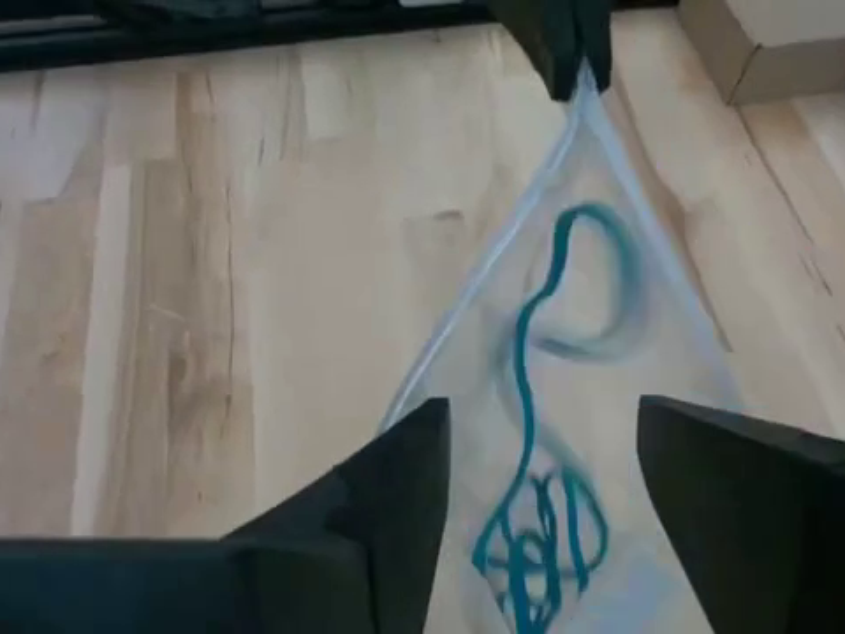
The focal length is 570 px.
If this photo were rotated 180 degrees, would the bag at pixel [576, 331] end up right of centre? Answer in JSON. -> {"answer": "no"}
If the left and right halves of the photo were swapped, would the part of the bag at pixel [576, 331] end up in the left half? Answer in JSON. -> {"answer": "yes"}
